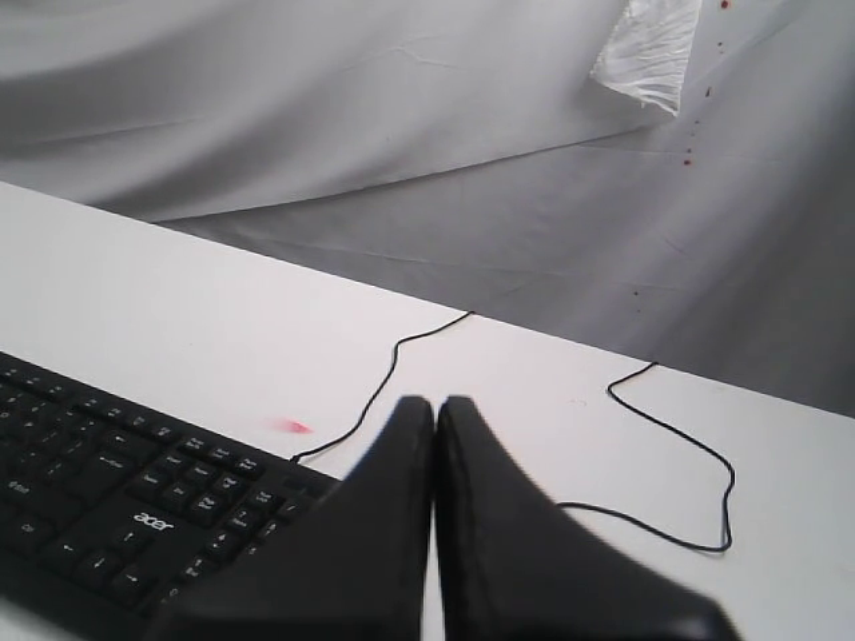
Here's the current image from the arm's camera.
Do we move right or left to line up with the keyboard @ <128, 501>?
Left.
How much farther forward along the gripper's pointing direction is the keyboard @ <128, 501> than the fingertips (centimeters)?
20.3 cm.
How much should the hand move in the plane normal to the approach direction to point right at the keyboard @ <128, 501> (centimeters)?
16.3 cm to the left, 16.0 cm down.
